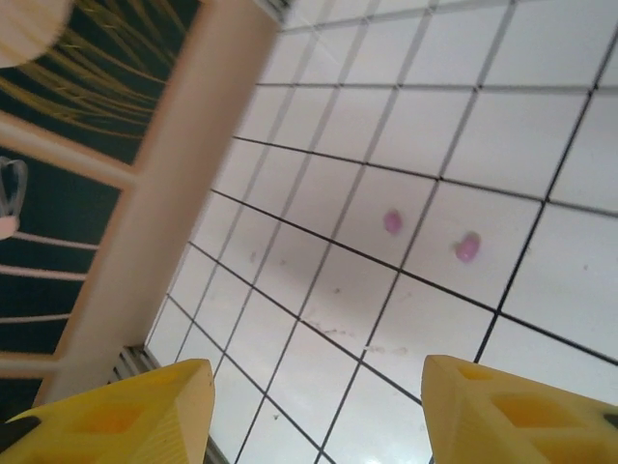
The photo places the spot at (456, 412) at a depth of 2.8 inches.
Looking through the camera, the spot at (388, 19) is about 19.4 inches away.
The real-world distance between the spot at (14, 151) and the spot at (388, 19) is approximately 21.7 inches.
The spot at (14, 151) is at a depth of 21.3 inches.
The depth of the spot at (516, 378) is 3.0 inches.
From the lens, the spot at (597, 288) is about 10.8 inches away.
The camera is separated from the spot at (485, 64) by 15.1 inches.
